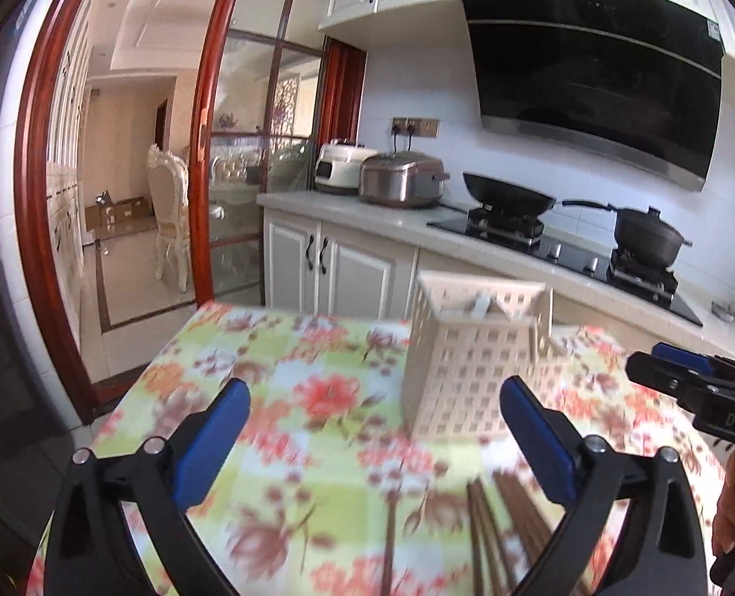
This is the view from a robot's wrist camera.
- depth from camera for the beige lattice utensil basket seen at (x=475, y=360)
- Close to 23.0 centimeters.
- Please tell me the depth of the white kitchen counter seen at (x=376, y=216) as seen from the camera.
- Its depth is about 88.5 centimeters.
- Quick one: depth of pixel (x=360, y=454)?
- Somewhere near 26.2 centimeters.
